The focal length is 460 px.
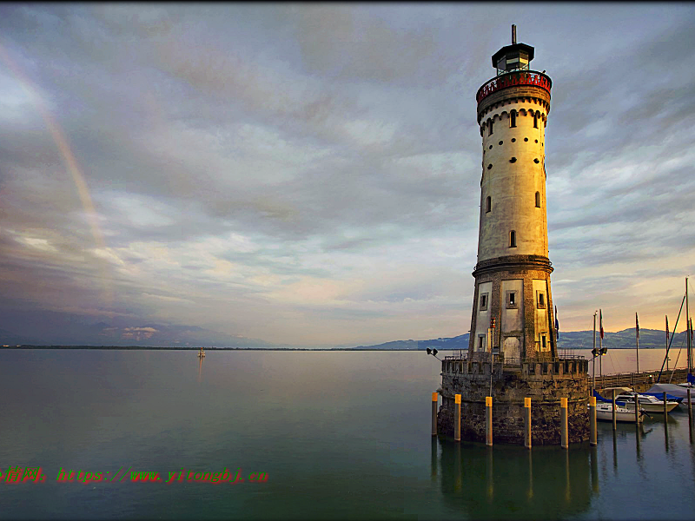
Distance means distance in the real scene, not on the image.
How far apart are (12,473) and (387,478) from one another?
2621 centimetres

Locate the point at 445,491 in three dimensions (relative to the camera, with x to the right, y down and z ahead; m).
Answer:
(6.12, 14.47, 28.97)

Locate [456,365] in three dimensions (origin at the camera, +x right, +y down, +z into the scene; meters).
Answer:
(8.91, 8.58, 37.83)

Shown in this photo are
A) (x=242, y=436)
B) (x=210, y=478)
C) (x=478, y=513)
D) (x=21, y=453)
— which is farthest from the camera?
(x=242, y=436)

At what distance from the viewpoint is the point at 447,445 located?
37463mm

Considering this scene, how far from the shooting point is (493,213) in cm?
4060

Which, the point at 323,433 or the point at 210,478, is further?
the point at 323,433

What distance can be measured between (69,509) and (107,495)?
2.48 meters

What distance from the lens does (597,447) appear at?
37.7 metres

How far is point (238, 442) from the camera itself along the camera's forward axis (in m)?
42.1

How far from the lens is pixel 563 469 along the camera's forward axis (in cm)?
3192

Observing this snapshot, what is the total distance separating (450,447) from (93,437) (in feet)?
110

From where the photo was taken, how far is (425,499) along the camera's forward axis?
2758 cm

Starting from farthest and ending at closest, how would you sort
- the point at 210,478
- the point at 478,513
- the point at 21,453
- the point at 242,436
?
the point at 242,436 > the point at 21,453 > the point at 210,478 > the point at 478,513

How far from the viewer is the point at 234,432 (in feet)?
153

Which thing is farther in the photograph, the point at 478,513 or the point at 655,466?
the point at 655,466

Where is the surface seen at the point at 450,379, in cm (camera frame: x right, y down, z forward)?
(856, 996, 3851)

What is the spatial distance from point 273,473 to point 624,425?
129 ft

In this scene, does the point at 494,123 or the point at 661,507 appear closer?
the point at 661,507

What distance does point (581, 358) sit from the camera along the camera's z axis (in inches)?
1462

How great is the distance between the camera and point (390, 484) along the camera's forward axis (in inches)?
1175

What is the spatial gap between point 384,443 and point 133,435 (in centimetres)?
2463

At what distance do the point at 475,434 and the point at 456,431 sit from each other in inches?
57.4
